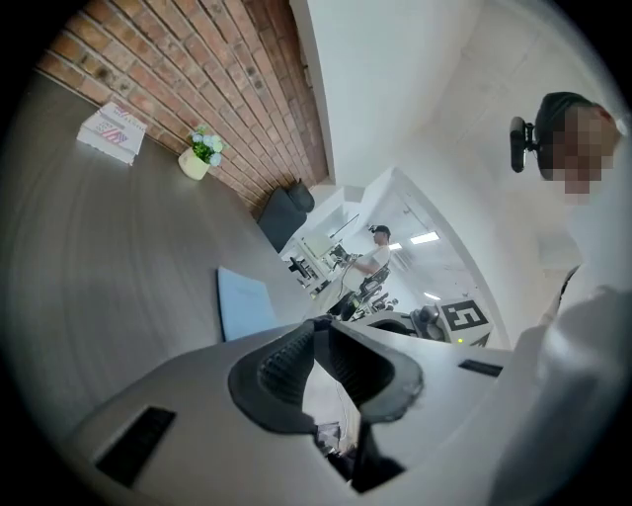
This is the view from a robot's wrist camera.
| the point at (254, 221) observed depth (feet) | 2.5 |
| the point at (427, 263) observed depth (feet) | 12.9 |
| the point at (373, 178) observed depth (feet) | 4.5 |
